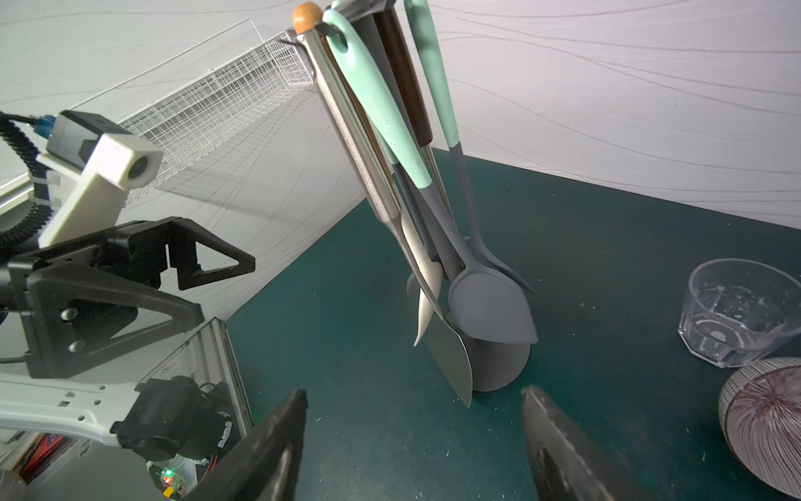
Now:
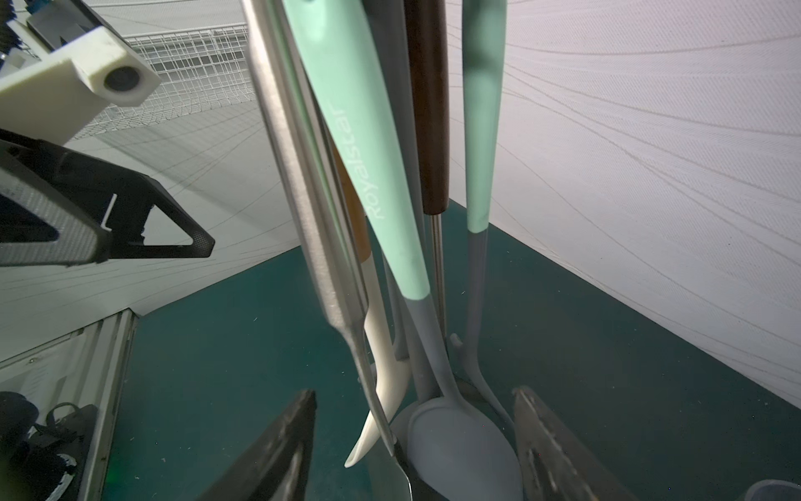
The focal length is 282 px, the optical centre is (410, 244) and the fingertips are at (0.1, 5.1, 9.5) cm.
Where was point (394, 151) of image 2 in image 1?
[393, 104]
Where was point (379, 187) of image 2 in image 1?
[391, 126]
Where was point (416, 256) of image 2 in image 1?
[419, 161]
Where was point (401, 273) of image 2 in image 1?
[413, 173]
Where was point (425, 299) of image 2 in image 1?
[430, 186]
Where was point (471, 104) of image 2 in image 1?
[427, 68]
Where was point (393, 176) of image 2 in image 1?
[396, 117]
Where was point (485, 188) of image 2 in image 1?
[449, 114]
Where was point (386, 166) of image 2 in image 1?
[393, 114]
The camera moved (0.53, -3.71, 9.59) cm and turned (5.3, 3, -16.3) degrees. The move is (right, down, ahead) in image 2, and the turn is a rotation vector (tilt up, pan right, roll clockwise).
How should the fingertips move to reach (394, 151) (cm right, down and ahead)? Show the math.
In image 1: (393, 104)
Lens distortion: small, but non-square pixels can throw off triangulation
Depth ~ 7.6 cm
Right of the camera ~ -0.4 cm
Down from the camera ~ -2.3 cm
From the fingertips = (right, down, depth) - fingertips = (-0.4, -2.3, 7.6) - (0.1, 5.1, 9.5) = (-0.5, -7.4, -1.9) cm
Between the fingers? no
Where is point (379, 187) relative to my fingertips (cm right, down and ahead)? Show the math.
In image 1: (391, 126)
Lens distortion: small, but non-square pixels can throw off triangulation
Depth ~ 7.9 cm
Right of the camera = (x - centre x) * depth / focal length = (379 - 410) * 7.9 / 282 = -0.9 cm
Down from the camera = (y - centre y) * depth / focal length = (187 - 244) * 7.9 / 282 = -1.6 cm
From the fingertips = (right, down, depth) - fingertips = (-0.9, -1.6, 7.9) - (0.1, 5.1, 9.5) = (-1.0, -6.7, -1.6) cm
Between the fingers? no
